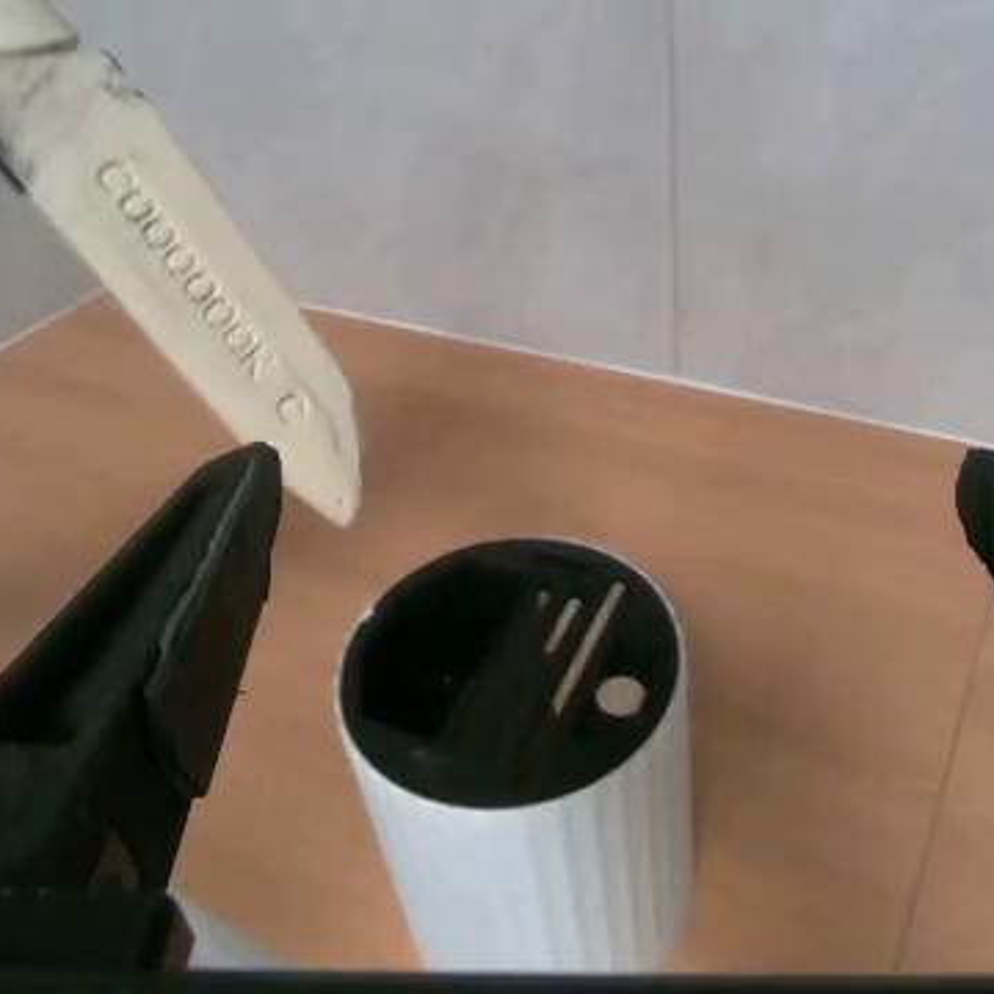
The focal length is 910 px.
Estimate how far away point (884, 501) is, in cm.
69.6
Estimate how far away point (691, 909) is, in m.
0.473
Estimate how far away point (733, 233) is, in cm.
73.0
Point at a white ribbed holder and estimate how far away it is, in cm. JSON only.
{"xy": [542, 884], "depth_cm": 35.5}
